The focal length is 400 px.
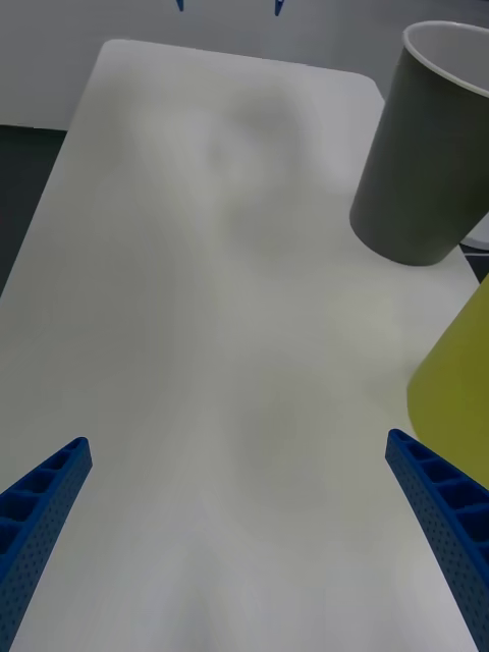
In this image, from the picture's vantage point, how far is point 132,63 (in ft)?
2.67

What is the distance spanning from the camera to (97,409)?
0.37 metres

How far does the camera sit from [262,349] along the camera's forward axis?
446 mm

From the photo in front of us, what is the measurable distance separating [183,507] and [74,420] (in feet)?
0.42

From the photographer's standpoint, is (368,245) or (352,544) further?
(368,245)

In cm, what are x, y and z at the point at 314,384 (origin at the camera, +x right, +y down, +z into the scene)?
(7.9, 5.9, 42.9)

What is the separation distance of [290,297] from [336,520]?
25.6 cm

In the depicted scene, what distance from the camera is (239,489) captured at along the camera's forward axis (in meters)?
0.35

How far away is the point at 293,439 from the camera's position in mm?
389

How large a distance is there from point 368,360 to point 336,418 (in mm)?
88

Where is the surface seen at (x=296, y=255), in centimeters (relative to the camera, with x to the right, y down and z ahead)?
(7.7, -10.1, 54.8)

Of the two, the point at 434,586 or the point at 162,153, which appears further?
the point at 162,153

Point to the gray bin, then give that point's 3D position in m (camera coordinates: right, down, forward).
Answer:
(422, 153), at (0.202, -0.196, 0.441)

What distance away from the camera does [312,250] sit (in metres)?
0.56

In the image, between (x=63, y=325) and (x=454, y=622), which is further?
(x=63, y=325)

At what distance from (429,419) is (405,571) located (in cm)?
13.7

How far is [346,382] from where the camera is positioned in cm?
43.7

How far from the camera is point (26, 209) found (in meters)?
1.54
